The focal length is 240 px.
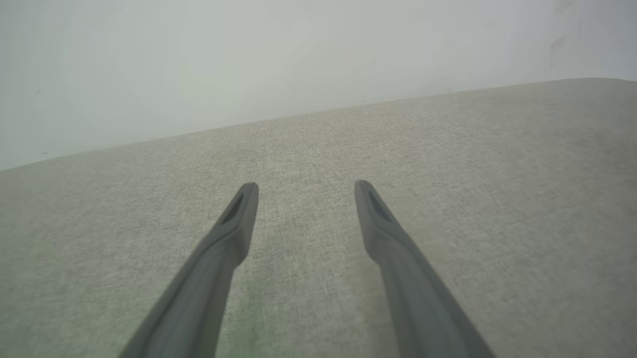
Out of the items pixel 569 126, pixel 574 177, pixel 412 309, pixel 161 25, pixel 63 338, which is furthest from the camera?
pixel 161 25

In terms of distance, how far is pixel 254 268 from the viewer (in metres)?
0.125

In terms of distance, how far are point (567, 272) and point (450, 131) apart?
15.0cm

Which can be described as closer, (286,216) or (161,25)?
(286,216)

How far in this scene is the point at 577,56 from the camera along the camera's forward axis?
21.90 inches

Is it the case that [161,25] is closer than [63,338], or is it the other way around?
[63,338]

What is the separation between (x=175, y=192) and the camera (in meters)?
0.185

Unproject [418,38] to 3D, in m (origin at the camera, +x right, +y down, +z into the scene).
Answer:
(0.194, -0.257, 0.461)

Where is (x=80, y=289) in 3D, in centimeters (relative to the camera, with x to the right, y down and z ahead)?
(-12.5, 6.3, 12.1)

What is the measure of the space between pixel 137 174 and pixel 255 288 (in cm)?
17.3

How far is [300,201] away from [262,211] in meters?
0.026

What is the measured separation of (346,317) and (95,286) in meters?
0.131

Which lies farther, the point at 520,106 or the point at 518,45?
the point at 518,45

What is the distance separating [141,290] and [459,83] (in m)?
0.631

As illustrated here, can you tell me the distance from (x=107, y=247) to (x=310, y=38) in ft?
1.354

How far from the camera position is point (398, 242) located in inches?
2.90

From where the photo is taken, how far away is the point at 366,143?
0.223 m

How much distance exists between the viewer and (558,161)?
17.9 cm

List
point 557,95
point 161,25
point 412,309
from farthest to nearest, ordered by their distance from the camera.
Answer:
point 161,25, point 557,95, point 412,309

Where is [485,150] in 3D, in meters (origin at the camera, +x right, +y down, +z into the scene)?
(0.139, -0.017, 0.199)

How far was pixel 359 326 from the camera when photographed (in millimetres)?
100

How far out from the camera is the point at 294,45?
0.424 m

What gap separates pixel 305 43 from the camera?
426 mm
